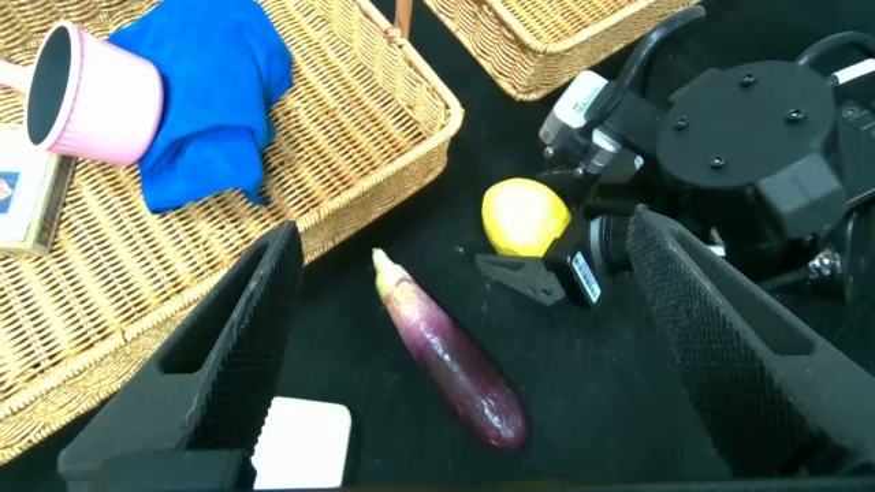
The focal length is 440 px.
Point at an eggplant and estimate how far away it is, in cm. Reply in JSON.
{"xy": [460, 369], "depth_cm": 29.9}
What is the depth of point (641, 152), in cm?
22.8
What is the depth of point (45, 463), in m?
0.28
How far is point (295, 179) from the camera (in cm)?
36.4
